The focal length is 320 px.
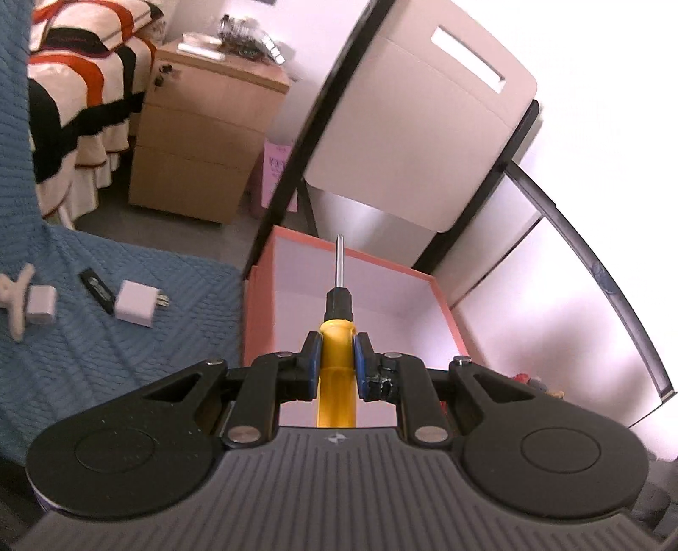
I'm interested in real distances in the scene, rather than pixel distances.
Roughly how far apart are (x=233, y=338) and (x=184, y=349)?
0.07m

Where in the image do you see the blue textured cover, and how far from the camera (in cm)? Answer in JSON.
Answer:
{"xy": [127, 352], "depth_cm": 31.8}

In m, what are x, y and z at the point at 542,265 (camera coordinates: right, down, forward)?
(0.320, -0.001, 0.431)

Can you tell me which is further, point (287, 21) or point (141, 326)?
point (287, 21)

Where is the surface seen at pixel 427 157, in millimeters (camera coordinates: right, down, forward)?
(135, -168, 459)

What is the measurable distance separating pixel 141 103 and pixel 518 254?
109.5 cm

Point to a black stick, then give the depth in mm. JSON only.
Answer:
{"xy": [98, 290], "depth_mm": 339}

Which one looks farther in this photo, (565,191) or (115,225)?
(115,225)

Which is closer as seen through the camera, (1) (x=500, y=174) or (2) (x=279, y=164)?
(1) (x=500, y=174)

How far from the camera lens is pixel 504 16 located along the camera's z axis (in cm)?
53.0

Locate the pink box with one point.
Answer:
[259, 314]

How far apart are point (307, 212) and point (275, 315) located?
1.07 m

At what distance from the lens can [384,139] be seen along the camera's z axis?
424mm

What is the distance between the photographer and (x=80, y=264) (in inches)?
13.83

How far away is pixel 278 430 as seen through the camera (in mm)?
62

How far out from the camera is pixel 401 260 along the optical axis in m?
0.72

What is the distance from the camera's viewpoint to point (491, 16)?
569 mm

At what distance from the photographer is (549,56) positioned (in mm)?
429

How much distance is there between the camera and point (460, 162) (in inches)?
18.77

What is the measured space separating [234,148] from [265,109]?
16.0cm

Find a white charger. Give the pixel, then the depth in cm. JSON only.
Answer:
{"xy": [138, 303], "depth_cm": 34.5}

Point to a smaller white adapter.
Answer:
[41, 308]

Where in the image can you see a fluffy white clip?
[15,299]
